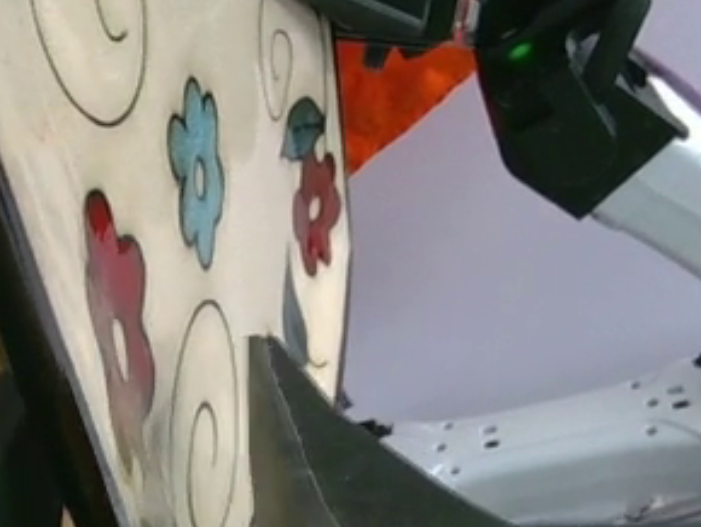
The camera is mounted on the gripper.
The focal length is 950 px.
- far object the surface at (651, 93) vs the surface at (586, 233): surface at (586, 233)
- the surface at (131, 221) depth (millimetres): 131
- the surface at (363, 151) distance from lens (millimetres): 680
- nearer of the surface at (310, 436) and the surface at (578, 385): surface at (310, 436)
- distance the surface at (578, 385) to the surface at (651, 93) (millimetres): 510
